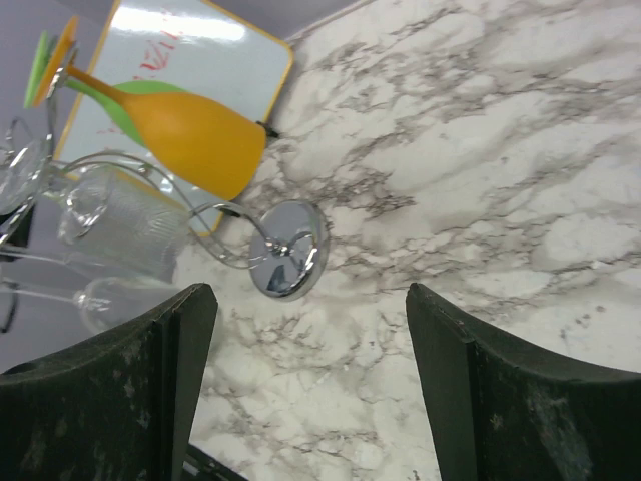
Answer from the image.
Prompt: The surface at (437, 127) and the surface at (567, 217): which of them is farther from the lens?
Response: surface at (437, 127)

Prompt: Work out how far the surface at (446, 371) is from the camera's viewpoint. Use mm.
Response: 101

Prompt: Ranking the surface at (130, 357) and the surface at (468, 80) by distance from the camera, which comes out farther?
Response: surface at (468, 80)

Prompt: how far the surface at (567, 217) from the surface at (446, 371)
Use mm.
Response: 318

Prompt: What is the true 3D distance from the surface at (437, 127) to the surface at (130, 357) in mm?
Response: 447

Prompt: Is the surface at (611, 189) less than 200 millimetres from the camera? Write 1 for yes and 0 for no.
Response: 0

